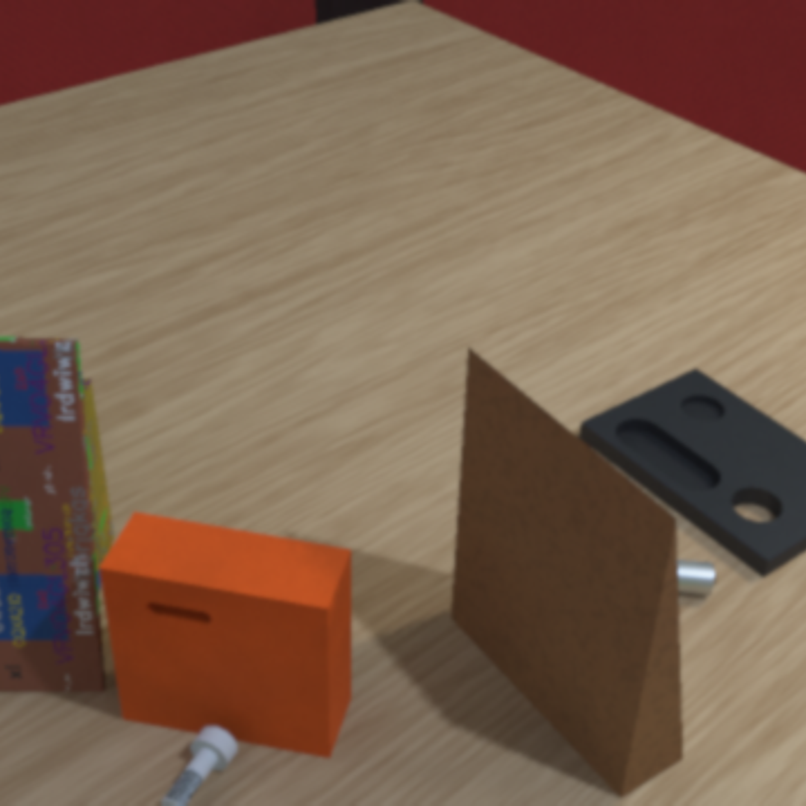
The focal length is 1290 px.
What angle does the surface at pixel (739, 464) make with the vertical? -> 90°
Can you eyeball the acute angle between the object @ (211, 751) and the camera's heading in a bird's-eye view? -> 25°
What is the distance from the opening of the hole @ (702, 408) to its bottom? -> 4 mm
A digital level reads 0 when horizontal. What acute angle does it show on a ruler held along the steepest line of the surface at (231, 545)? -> 0°
